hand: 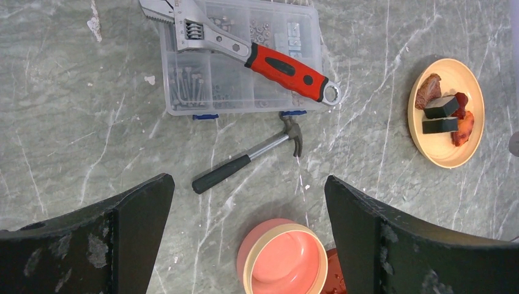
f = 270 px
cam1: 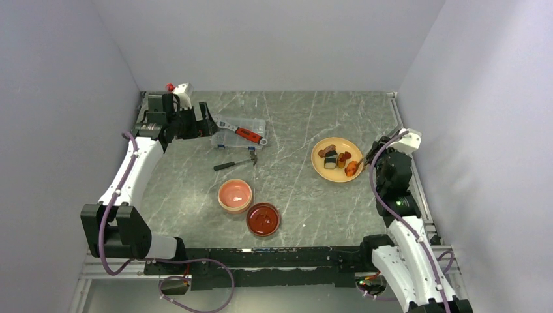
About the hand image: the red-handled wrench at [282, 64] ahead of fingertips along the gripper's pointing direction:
19.3 cm
